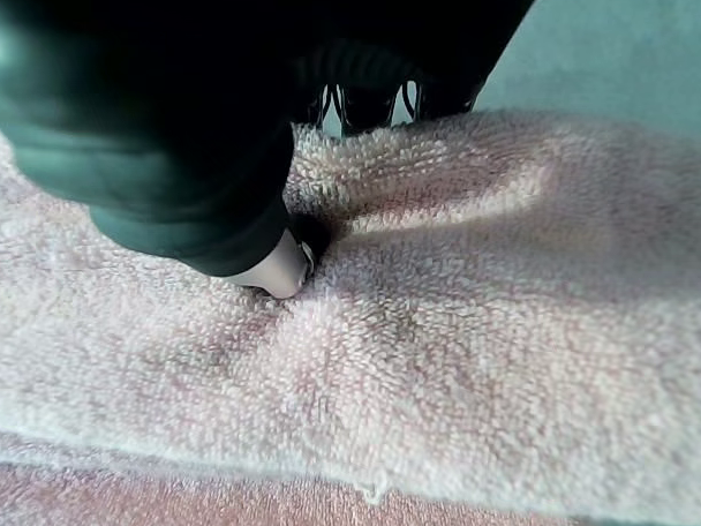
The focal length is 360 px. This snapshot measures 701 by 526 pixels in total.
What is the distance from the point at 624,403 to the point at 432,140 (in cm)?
9.4

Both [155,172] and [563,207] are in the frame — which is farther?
[563,207]

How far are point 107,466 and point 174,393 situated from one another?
0.037 metres

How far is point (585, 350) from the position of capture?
11.0cm

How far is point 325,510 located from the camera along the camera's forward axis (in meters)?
0.100

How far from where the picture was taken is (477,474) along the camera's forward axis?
0.097 metres

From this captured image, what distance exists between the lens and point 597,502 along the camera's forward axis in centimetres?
10.3

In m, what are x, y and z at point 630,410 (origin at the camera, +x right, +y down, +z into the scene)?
(0.081, 0.043, 0.108)

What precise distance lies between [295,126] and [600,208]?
9.9 cm

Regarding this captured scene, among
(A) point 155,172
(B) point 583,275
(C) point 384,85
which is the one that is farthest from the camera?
(B) point 583,275

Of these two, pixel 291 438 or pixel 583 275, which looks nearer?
pixel 291 438

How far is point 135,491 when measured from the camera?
0.326 feet

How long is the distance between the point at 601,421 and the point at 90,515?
15.0 centimetres

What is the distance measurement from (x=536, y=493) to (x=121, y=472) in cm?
11.6

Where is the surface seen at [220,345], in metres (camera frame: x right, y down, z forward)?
(-0.032, 0.020, 0.087)

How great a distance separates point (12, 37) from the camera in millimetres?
38

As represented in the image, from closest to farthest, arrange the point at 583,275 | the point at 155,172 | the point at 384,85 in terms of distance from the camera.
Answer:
the point at 155,172
the point at 384,85
the point at 583,275

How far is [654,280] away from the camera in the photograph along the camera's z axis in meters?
0.119

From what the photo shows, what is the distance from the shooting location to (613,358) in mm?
112

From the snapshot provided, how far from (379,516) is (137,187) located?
0.333 feet

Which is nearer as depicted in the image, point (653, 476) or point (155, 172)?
point (155, 172)

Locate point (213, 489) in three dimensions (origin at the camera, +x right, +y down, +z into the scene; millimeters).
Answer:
(-39, 64, 100)

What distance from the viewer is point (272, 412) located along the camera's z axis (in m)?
0.085
